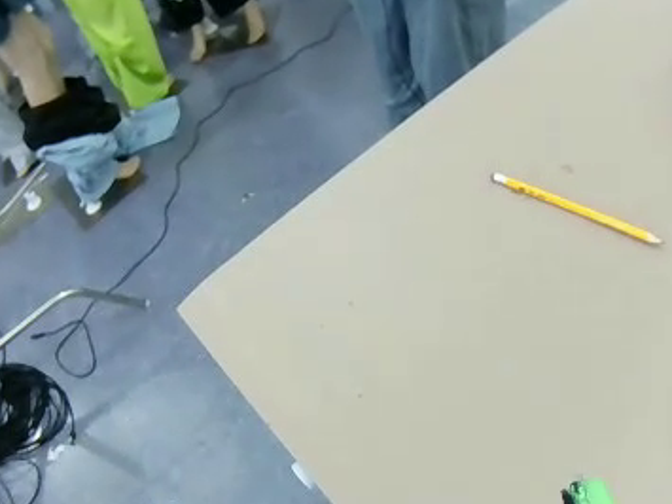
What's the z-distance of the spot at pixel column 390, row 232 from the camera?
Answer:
0.66 meters
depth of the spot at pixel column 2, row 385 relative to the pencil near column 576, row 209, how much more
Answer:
1.32 meters
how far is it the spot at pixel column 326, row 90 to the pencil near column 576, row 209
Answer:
1.82 meters
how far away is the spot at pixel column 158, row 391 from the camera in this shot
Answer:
1.77 meters
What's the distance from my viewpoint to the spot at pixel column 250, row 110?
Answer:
2.38 meters
